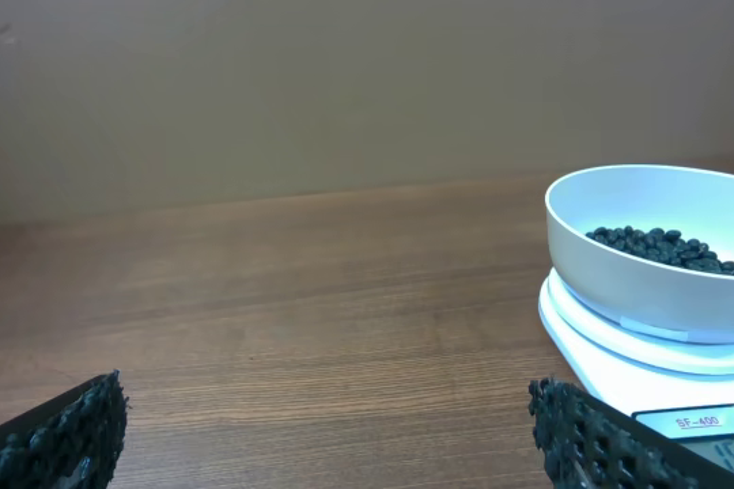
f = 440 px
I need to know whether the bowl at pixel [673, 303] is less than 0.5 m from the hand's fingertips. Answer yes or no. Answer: yes
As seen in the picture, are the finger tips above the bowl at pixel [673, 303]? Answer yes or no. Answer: no
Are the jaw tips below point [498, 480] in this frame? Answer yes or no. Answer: no
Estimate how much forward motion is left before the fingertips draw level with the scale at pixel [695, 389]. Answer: 12.4 cm
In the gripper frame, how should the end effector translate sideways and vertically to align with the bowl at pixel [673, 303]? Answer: 18.5 cm right; 6.4 cm down
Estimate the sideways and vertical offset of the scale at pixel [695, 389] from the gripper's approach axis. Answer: 21.0 cm right; 11.8 cm down
